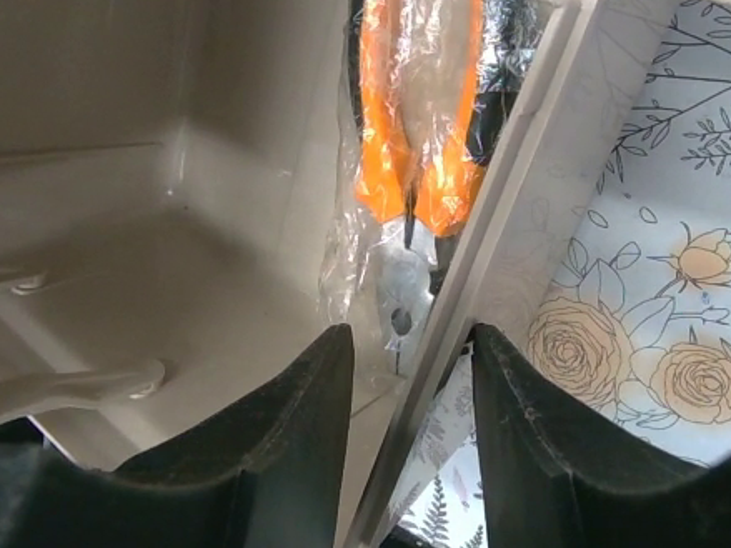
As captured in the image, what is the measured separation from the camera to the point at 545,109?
102 millimetres

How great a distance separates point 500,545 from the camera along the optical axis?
10.0 cm

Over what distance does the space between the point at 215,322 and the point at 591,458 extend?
0.667 feet

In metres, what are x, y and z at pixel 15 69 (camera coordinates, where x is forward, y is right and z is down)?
(0.236, -0.122, -0.072)

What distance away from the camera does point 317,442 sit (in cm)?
9.8

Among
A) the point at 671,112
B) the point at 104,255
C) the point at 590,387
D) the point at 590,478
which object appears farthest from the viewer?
the point at 104,255

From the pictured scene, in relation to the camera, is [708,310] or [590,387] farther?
[590,387]

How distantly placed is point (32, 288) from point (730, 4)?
24.7 cm

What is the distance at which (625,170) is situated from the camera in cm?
19.1

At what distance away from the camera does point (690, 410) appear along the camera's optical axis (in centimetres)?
19.7

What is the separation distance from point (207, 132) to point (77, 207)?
6.3 cm

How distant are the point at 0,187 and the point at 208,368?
0.105 metres

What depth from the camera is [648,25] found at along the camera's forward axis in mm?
152

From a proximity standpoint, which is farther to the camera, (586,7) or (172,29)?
(172,29)

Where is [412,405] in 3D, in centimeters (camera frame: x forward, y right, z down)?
(13.2, 1.0, 2.6)

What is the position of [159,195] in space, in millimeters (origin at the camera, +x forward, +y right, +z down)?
(312, -96, -37)

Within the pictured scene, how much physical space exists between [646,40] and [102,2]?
20.0 centimetres

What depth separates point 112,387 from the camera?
0.221 metres

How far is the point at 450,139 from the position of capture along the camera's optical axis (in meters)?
0.173

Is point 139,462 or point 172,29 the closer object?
point 139,462

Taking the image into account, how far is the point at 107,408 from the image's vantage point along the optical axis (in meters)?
0.221

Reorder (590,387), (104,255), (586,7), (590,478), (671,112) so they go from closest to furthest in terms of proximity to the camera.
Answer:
(590,478) < (586,7) < (671,112) < (590,387) < (104,255)

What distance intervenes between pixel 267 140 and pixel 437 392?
17.3 cm
